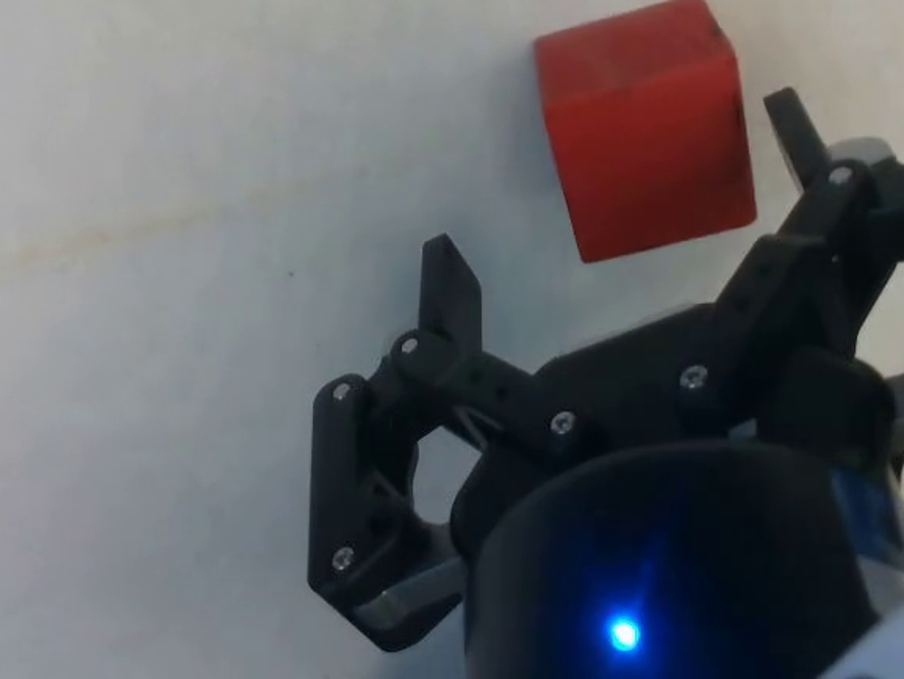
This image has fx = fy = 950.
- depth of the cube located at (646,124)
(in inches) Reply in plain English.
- About 9 inches.
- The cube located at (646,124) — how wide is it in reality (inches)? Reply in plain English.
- About 2 inches.
